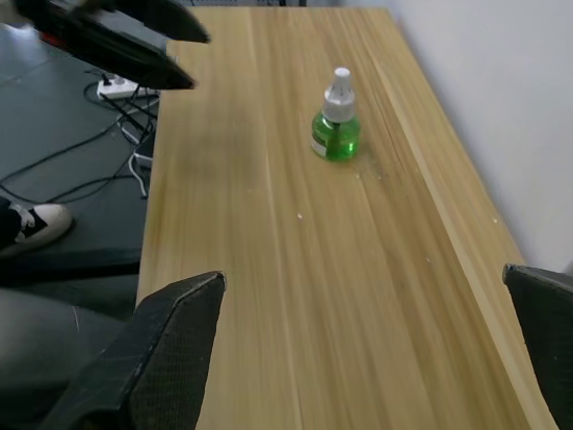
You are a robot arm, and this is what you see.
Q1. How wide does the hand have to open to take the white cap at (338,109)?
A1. Around 26 mm across.

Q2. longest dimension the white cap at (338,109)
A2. That's around 46 mm.

